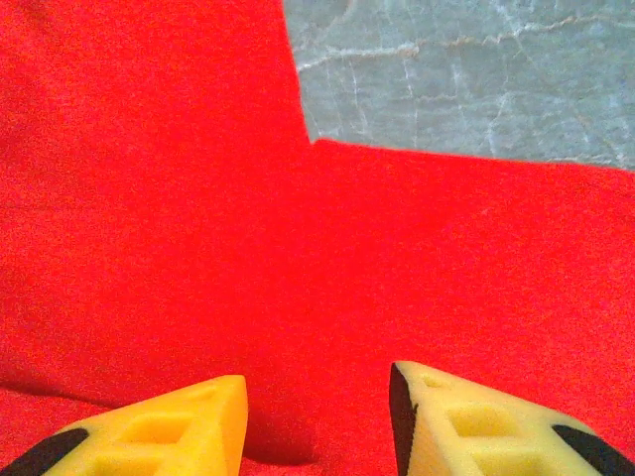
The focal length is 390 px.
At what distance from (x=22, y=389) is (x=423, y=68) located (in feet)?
0.68

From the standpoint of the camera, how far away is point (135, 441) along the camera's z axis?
70mm

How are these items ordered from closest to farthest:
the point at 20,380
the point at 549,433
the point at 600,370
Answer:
the point at 549,433
the point at 20,380
the point at 600,370

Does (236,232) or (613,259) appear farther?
(613,259)

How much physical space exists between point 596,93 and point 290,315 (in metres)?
0.18

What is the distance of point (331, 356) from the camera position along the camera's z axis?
0.15 m

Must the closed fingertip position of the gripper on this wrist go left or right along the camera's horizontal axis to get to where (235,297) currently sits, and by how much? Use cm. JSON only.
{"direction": "left", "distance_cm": 3.1}

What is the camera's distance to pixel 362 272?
15.8 centimetres

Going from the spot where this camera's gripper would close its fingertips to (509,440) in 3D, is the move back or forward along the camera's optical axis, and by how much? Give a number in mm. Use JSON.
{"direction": "back", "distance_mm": 34}

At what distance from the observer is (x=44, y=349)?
5.64 inches

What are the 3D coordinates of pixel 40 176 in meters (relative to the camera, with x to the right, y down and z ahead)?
(-0.105, -0.024, 0.149)

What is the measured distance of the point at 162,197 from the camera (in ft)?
0.49

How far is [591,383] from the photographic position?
170 millimetres

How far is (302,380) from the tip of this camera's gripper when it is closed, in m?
0.06

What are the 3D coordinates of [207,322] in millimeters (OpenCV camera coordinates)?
(-40, 32, 149)

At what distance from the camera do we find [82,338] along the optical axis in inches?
5.65

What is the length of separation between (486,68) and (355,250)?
107 millimetres

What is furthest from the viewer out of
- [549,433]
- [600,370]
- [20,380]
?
[600,370]

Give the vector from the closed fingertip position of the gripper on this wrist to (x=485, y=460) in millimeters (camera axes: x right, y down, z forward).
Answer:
(25, -2, -36)

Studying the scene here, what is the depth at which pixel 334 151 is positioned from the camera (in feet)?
0.54

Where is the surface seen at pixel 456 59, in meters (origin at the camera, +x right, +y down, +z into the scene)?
(0.066, -0.083, 0.178)

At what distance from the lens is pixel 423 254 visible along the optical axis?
16.2 cm

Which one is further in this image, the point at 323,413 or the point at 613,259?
the point at 613,259

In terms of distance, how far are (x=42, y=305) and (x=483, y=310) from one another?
0.17 meters

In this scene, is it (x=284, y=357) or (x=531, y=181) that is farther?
(x=531, y=181)

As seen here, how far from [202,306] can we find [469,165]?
12.8 centimetres

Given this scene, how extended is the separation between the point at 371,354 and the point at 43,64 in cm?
17.3
